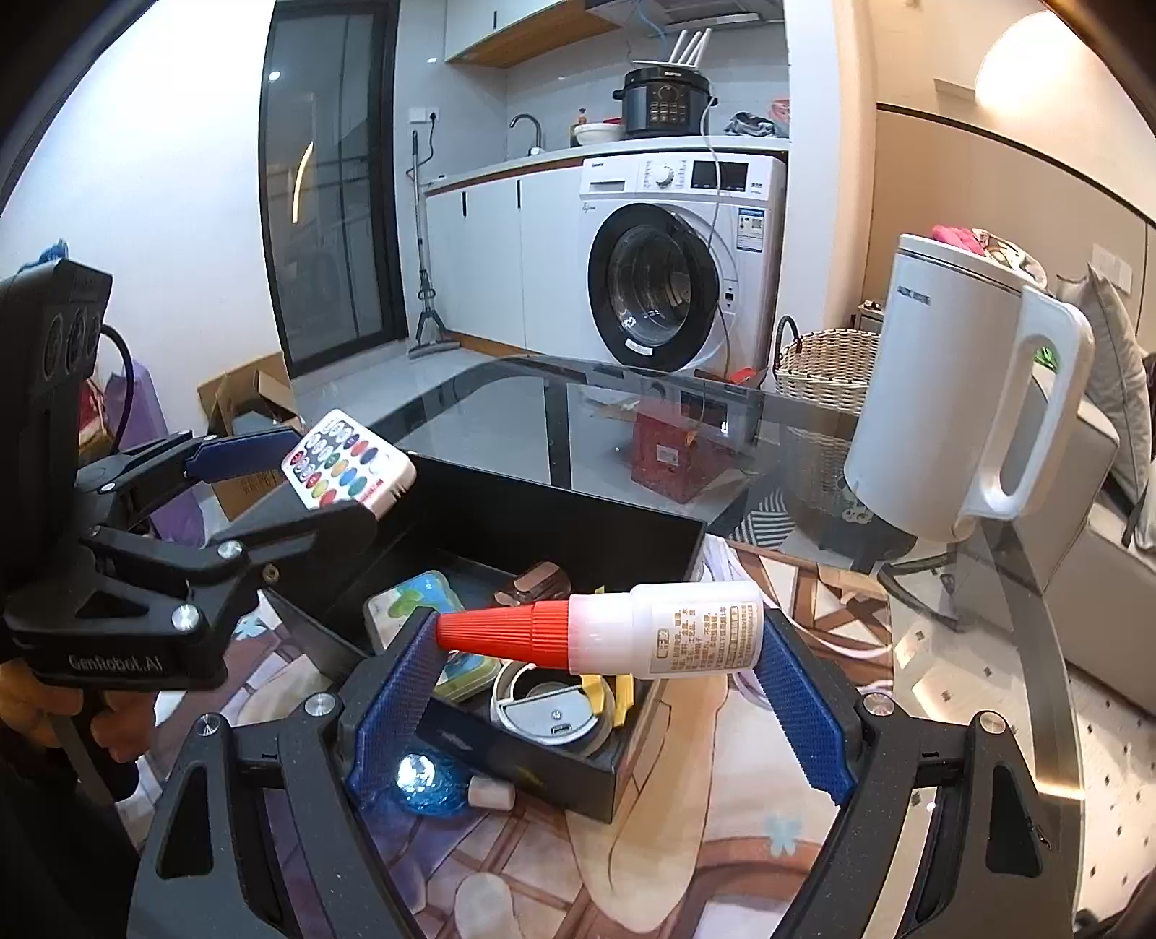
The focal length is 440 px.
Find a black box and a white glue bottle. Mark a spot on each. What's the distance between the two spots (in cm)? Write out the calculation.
Black box: at (475, 526), depth ≈ 25.1 cm
White glue bottle: at (656, 630), depth ≈ 10.3 cm
Difference in the image plane ≈ 8.7 cm
Depth difference = 25.1 − 10.3 = 14.8 cm
Straight-line distance = √(difference in the image plane² + depth difference²) = √(8.7² + 14.8²) = 17.2 cm
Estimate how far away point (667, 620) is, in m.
0.10
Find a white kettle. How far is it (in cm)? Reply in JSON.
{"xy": [921, 484], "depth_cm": 28.0}
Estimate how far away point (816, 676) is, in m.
0.08
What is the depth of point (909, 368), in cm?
26.1
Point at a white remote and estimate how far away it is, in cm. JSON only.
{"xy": [339, 461], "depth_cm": 15.4}
